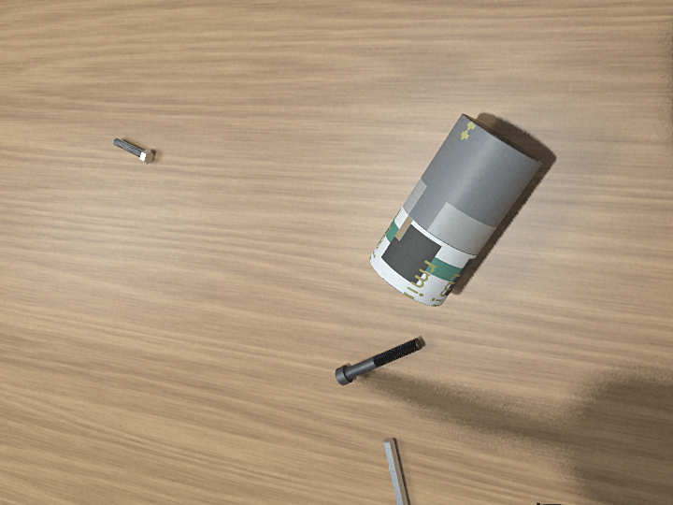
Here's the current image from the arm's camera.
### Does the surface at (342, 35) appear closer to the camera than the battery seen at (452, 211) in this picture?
nope

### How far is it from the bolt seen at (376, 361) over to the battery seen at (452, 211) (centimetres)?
approx. 6.2cm

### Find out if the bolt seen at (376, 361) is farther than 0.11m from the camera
yep

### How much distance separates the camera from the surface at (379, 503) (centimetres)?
approx. 22.0cm

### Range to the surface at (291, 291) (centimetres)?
approx. 22.2cm

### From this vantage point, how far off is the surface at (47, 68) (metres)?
approx. 0.250m

